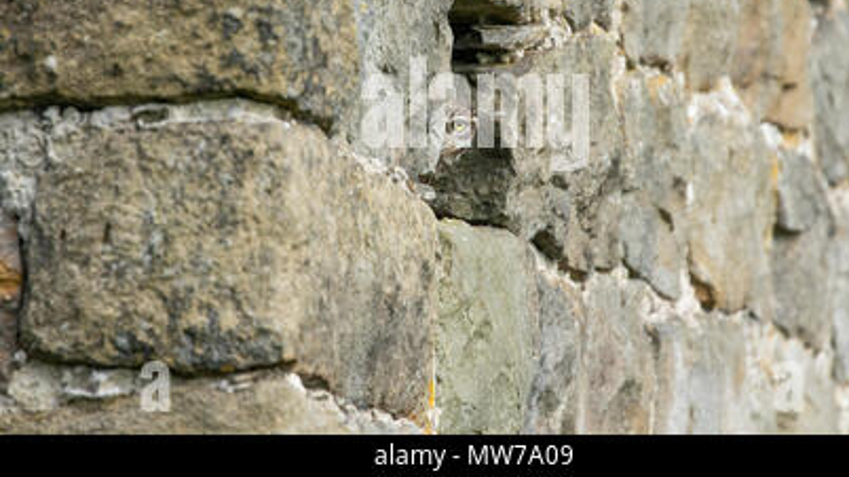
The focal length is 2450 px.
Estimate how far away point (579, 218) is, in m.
2.854
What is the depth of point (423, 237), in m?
2.357
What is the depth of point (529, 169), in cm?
267.6
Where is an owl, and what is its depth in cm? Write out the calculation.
Pixel: (453, 131)
Edge pixels: (444, 161), (459, 104)
Apparent span = sqrt((459 - 444)^2 + (161 - 104)^2) = 59 px
Real span ≈ 6.2 cm
Distance from the camera = focal length * real span / apparent span = 2450 * 6.2 / 59 = 257.5 cm
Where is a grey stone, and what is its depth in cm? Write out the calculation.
Pixel: (229, 252)
Edge pixels: (39, 214), (427, 298)
Apparent span = sqrt((427 - 39)^2 + (298 - 214)^2) = 397 px
Real span ≈ 33.3 cm
Distance from the camera = focal length * real span / apparent span = 2450 * 33.3 / 397 = 205.5 cm
